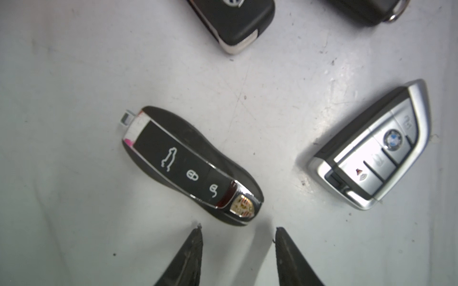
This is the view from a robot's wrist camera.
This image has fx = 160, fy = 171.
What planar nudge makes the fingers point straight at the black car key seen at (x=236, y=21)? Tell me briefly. Just 0.000 m right and 0.102 m up.
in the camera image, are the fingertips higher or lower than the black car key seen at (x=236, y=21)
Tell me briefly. The fingertips are lower in the camera image.
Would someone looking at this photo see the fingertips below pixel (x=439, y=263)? No.
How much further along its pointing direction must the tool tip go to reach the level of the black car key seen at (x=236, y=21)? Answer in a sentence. I'd say 0.028 m.
